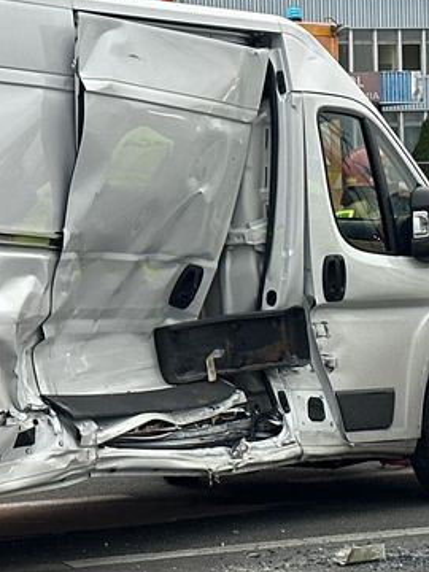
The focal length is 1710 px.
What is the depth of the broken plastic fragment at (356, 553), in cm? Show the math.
Endpoints: (333, 557), (386, 551)
Physical size ≈ 23.3 cm
Apparent size = √((386 - 333)² + (557 - 551)²) = 53 px
Distance = focal length · physical size / apparent size = 1710 · 23.3 / 53 = 751.8 cm
